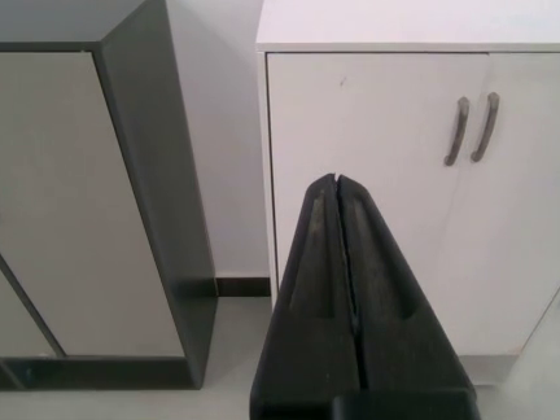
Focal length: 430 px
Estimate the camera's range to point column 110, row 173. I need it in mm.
578
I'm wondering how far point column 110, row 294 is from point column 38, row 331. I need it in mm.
204
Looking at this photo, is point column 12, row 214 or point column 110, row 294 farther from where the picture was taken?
point column 110, row 294
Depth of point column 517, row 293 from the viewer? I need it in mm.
723
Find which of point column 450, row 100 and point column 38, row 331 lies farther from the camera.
point column 38, row 331
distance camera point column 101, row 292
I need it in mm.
748
